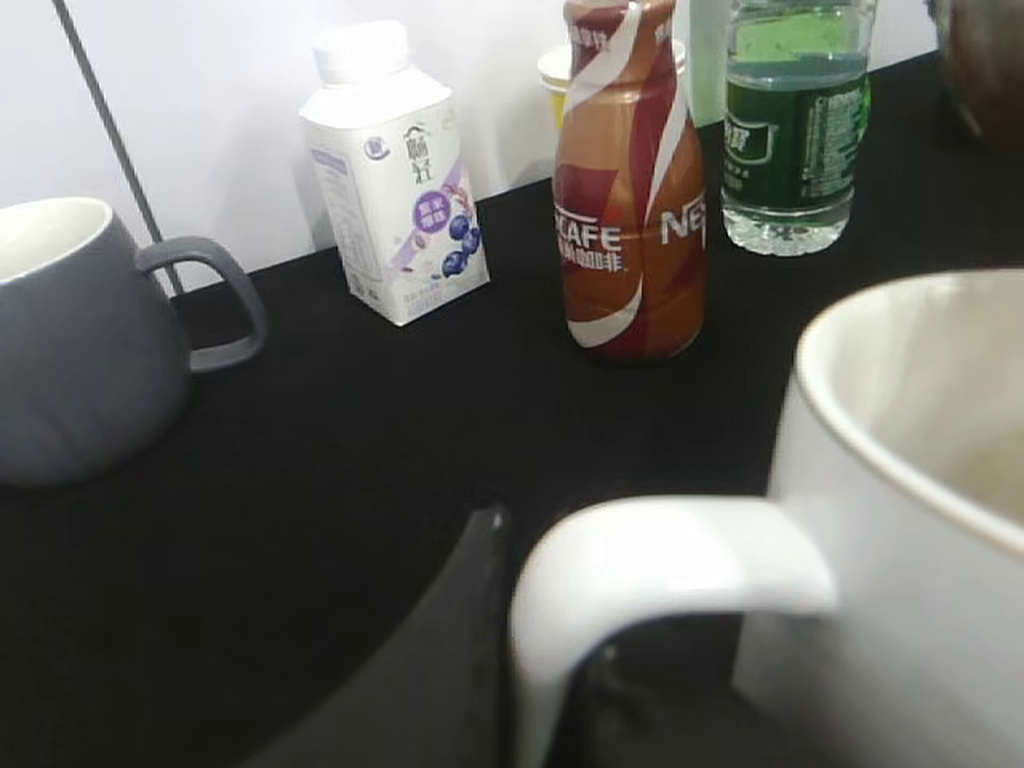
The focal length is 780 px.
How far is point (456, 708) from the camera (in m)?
0.069
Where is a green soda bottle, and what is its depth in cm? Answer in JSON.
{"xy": [796, 130], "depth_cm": 34.1}
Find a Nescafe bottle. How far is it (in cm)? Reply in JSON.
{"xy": [628, 192], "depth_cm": 27.6}
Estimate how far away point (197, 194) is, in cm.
40.2
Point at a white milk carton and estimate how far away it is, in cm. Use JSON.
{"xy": [402, 178], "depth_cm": 33.7}
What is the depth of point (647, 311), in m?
0.297
